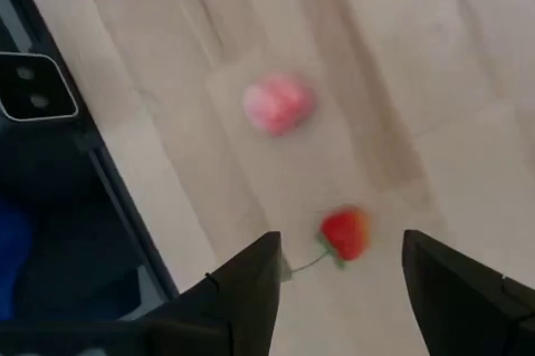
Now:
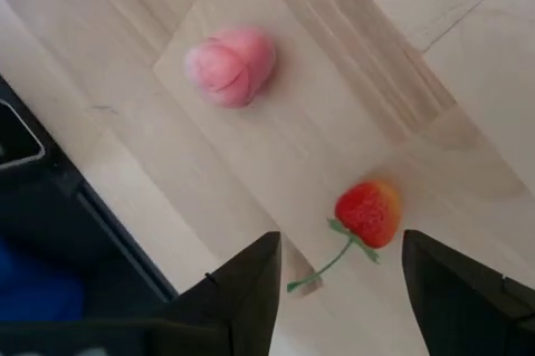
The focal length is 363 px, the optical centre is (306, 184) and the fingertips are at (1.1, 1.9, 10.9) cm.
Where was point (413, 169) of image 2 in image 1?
[384, 211]
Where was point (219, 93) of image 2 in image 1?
[265, 122]
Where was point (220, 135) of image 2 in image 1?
[245, 145]
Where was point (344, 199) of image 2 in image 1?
[331, 220]
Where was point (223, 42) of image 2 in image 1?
[280, 91]
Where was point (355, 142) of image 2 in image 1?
[346, 181]
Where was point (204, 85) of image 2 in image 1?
[256, 113]
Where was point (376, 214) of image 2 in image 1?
[353, 237]
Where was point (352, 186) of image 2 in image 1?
[338, 211]
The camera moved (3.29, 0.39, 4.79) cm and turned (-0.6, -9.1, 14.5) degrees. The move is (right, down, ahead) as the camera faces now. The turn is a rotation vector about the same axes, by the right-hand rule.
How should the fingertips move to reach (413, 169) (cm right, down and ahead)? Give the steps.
Same point in image 1: (384, 211)
Lens distortion: small
With the camera's turn undone = (384, 211) rotated by (0.6, 9.1, -14.5) degrees = (450, 180)
Disparity in x = 450 - 413 = 37 px
Pixels from centre = 450 - 306 = 144 px
Depth = (focal length * move right - pixels from centre * move ahead) / disparity = (363 * 3.29 - 144 * 4.79) / 37 = (1194.27 - 689.76) / 37 = 504.51 / 37 = 13.6 cm
Right of the camera = (x - centre x) * depth / focal length = (413 - 306) * 13.6 / 363 = 4.0 cm
Down from the camera = (y - centre y) * depth / focal length = (169 - 184) * 13.6 / 363 = -0.6 cm
Offset = (right, down, depth) - fingertips = (4.0, -0.6, 13.6) - (1.1, 1.9, 10.9) = (2.9, -2.5, 2.7) cm
Between the fingers? no
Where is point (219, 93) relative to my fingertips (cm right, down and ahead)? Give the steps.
Same point in image 1: (265, 122)
Lens distortion: small
With the camera's turn undone = (265, 122) rotated by (0.6, 9.1, -14.5) degrees = (308, 124)
Disparity in x = 308 - 219 = 89 px
Pixels from centre = 308 - 306 = 2 px
Depth = (focal length * move right - pixels from centre * move ahead) / disparity = (363 * 3.29 - 2 * 4.79) / 89 = (1194.27 - 9.58) / 89 = 1184.69 / 89 = 13.3 cm
Right of the camera = (x - centre x) * depth / focal length = (219 - 306) * 13.3 / 363 = -3.2 cm
Down from the camera = (y - centre y) * depth / focal length = (93 - 184) * 13.3 / 363 = -3.3 cm
Offset = (right, down, depth) - fingertips = (-3.2, -3.3, 13.3) - (1.1, 1.9, 10.9) = (-4.3, -5.2, 2.4) cm
Between the fingers? no
